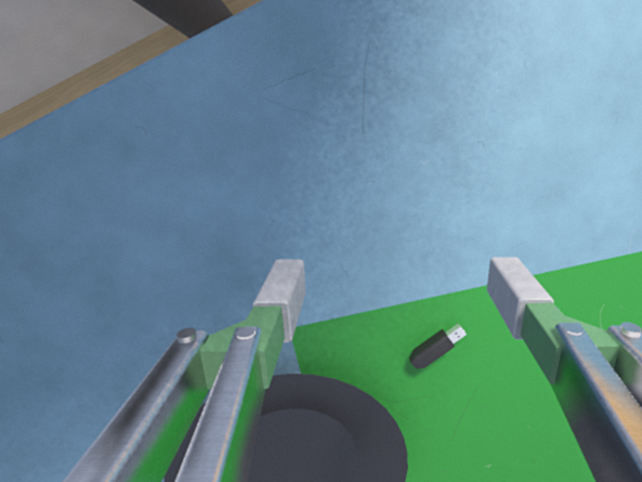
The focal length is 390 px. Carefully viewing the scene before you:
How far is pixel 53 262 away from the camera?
0.269 m

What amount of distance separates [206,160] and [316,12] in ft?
0.362

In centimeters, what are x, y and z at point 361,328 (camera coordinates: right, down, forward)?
(3.1, 6.4, 28.2)

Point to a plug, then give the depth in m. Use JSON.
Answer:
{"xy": [435, 347], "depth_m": 0.272}

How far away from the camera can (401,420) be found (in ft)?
1.002

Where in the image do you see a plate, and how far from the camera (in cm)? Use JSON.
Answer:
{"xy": [318, 441], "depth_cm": 30.5}

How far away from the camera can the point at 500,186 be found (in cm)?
25.2

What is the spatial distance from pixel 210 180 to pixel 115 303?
10.6cm

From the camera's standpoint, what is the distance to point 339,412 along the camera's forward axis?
0.959ft

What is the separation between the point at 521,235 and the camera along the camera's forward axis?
0.262 m

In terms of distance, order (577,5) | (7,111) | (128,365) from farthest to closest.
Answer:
(7,111)
(128,365)
(577,5)

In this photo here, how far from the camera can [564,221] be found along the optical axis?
10.18 inches

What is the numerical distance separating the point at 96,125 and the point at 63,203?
5.3 centimetres

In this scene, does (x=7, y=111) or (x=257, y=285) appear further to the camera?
(x=7, y=111)

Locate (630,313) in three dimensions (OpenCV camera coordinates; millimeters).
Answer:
(248, 59, 279)

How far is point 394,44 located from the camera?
0.228 m

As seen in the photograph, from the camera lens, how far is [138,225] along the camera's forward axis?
0.262 m

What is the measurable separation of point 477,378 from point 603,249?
0.454ft

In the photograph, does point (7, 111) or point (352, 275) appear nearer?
point (352, 275)
